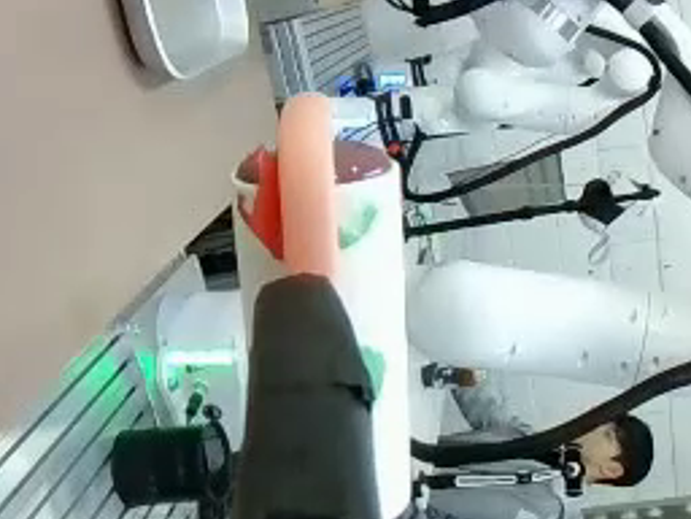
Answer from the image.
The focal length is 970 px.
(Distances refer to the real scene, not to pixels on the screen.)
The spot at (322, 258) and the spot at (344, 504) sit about 8.6 cm from each other.
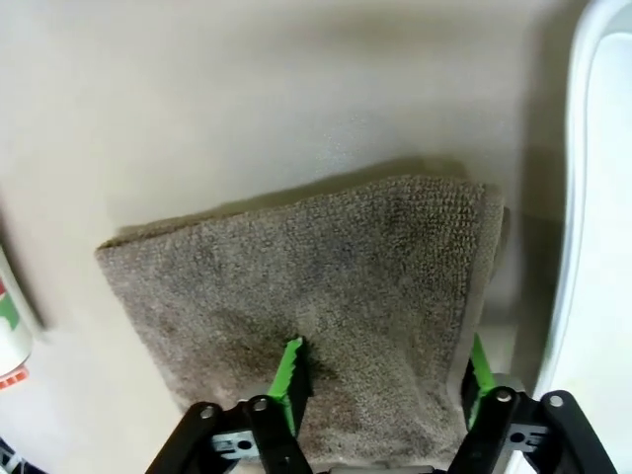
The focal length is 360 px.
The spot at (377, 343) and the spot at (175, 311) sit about 8.5 cm from each other.
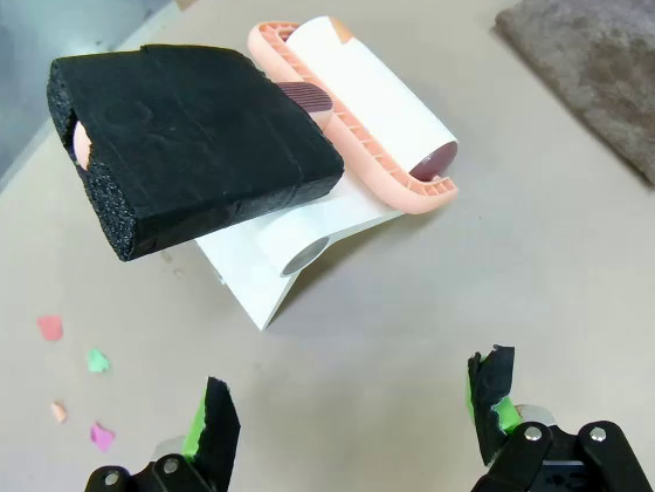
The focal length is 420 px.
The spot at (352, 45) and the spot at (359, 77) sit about 2.3 cm from each other.
